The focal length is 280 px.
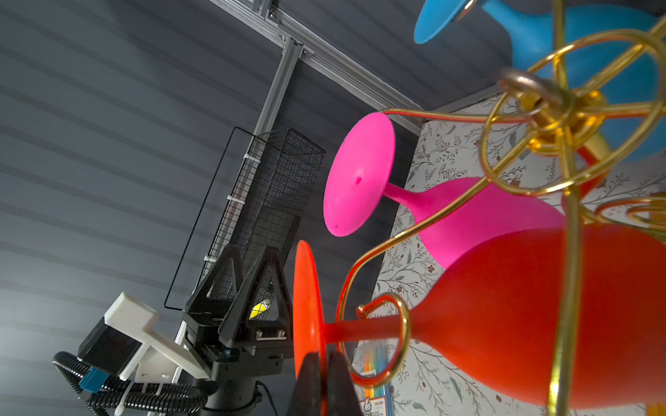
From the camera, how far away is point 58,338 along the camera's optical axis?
47.9 cm

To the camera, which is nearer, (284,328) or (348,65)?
(284,328)

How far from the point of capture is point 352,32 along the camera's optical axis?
592 millimetres

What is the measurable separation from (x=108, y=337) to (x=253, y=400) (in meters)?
0.133

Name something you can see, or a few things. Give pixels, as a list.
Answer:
- gold curl (382, 342)

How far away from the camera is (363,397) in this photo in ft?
1.872

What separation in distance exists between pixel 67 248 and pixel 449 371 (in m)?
0.680

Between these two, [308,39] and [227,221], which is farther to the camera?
[308,39]

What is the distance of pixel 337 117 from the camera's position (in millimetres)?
703

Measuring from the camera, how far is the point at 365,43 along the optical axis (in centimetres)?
61.1

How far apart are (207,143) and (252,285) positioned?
1.441 ft

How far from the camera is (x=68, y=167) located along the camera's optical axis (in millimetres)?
482

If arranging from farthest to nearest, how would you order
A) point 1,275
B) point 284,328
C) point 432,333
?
point 1,275, point 284,328, point 432,333

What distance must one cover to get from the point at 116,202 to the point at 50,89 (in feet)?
0.677

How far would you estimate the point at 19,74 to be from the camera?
45.4 cm

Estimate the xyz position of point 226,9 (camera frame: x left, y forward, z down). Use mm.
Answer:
(227, 588, -394)

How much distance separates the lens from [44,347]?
1.545 ft

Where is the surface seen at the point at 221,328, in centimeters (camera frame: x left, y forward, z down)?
(8.9, 22.1, 9.1)
